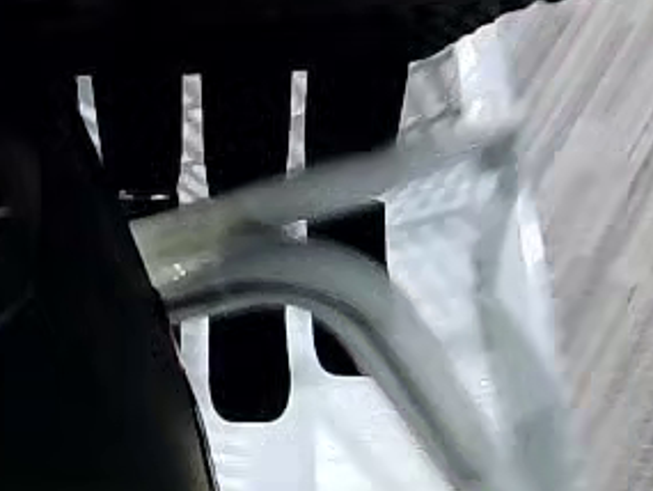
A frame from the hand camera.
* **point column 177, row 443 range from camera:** 2.8 inches
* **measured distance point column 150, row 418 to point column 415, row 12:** 1.9 inches
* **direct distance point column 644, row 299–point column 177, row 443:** 29.9 inches
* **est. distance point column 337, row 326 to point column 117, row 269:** 2.6 inches
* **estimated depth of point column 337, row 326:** 4.7 inches
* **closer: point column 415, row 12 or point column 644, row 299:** point column 415, row 12
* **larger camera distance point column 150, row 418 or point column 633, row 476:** point column 633, row 476
